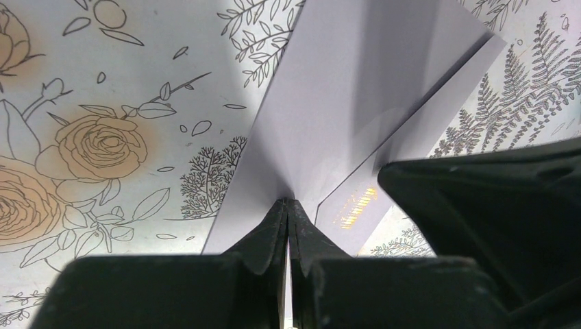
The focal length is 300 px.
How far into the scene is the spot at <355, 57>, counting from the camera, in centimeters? Roughly 12.0 cm.
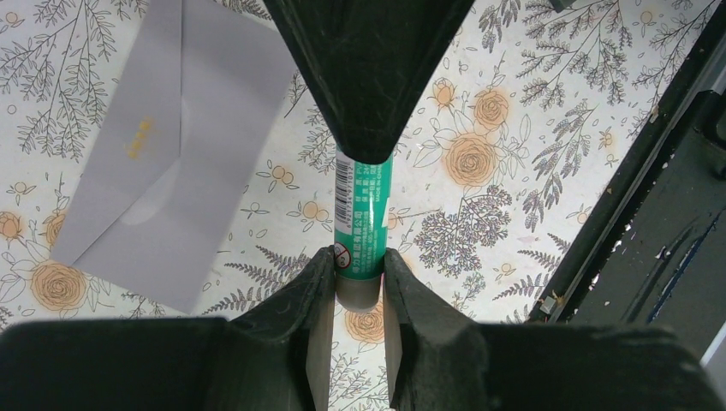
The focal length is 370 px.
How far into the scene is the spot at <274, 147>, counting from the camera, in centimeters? Roughly 27.4 cm.
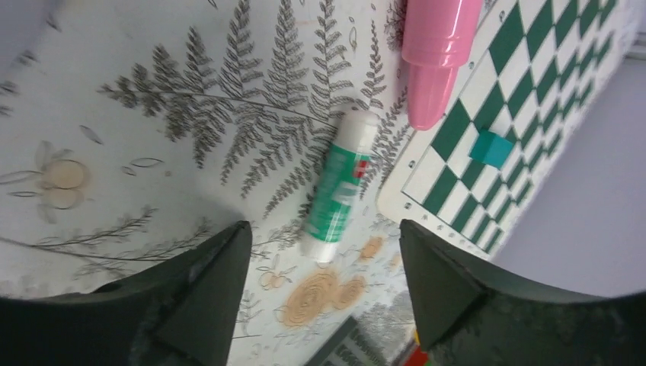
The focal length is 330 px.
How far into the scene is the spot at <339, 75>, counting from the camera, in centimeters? Roughly 14.9 cm.
